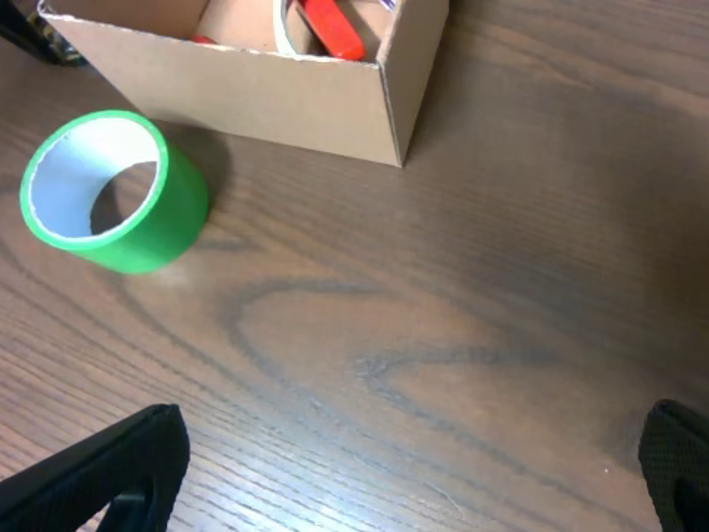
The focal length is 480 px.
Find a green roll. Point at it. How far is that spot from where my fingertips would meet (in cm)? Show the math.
Where the fingertips would meet: at (409, 440), depth ≈ 9.5 cm
Green roll: at (111, 141), depth ≈ 30.2 cm
Ahead = object depth - fingertip depth = 30.2 - 9.5 = 20.7 cm
Right of the fingertips ≈ -19.0 cm
Down from the fingertips ≈ -11.3 cm
Distance = sqrt(ahead^2 + right^2 + down^2) = sqrt(20.7^2 + (-19.0)^2 + (-11.3)^2) = 30.3 cm
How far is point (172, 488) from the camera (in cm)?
9.3
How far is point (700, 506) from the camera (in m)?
0.077
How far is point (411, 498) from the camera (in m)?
0.255
